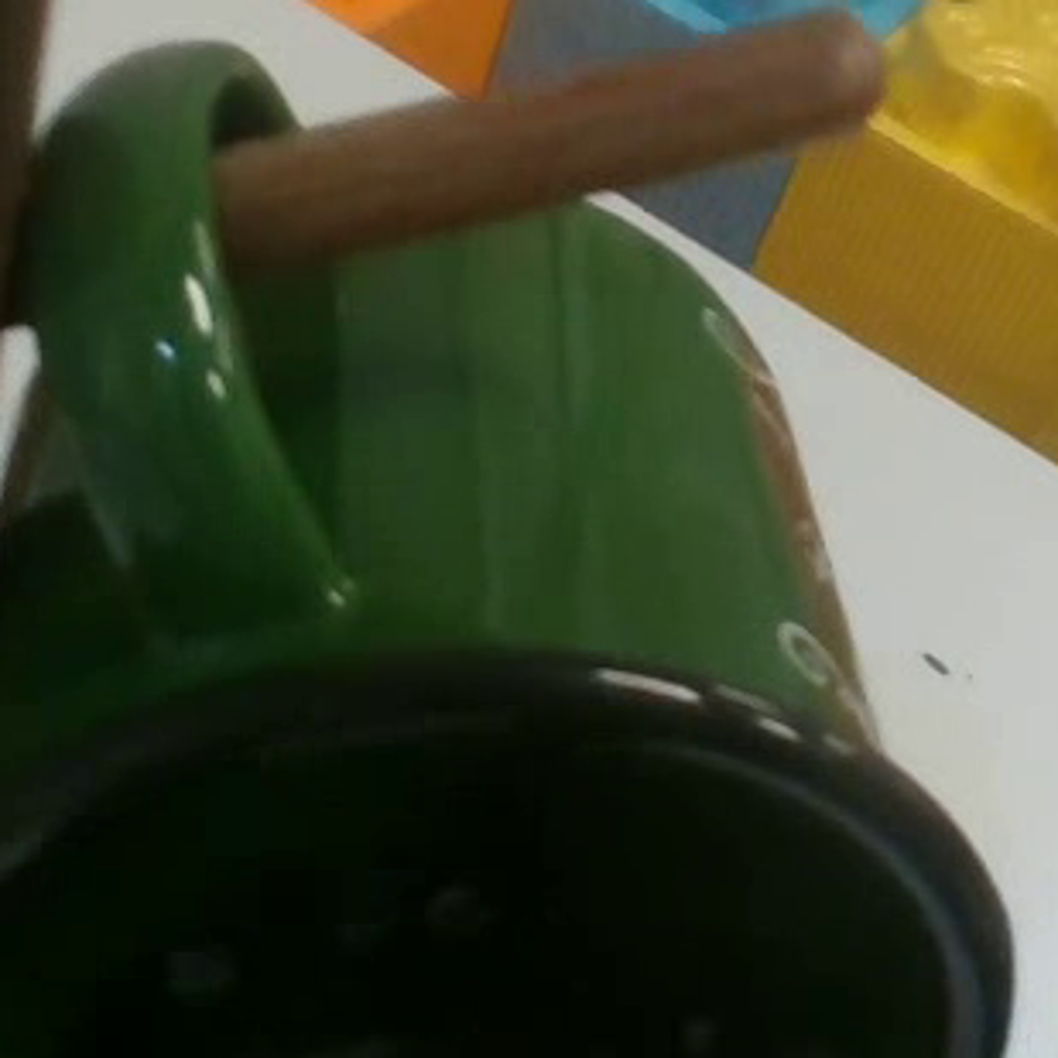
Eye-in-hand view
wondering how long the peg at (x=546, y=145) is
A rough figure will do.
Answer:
5 centimeters
